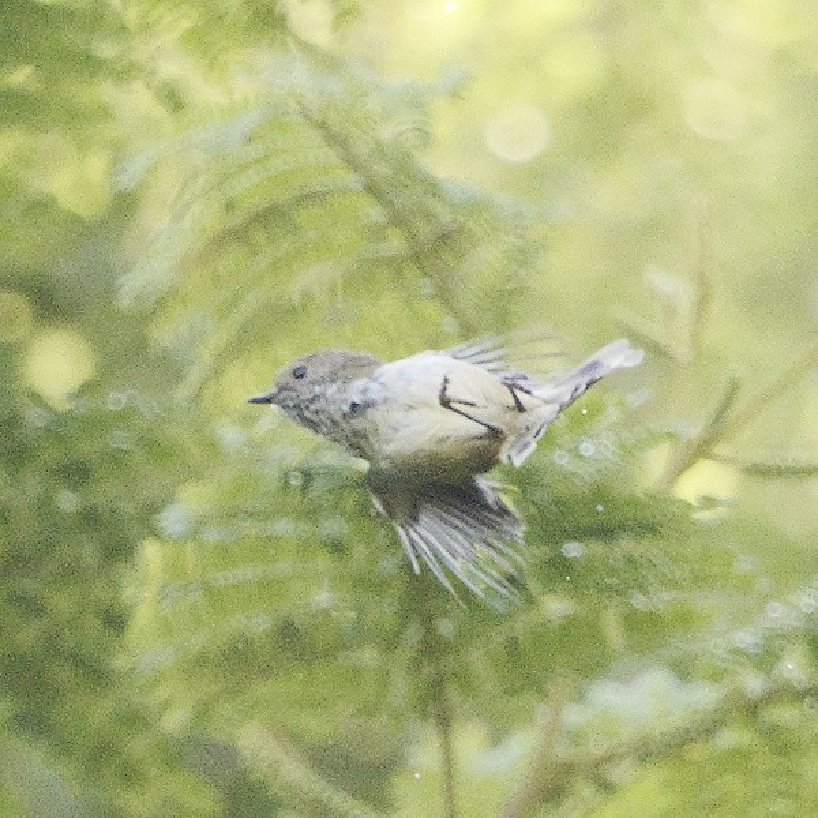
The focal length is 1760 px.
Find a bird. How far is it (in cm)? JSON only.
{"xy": [439, 443], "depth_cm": 40.7}
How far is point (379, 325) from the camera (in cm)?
51.7
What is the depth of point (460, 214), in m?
0.51
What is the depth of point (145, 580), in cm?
47.1
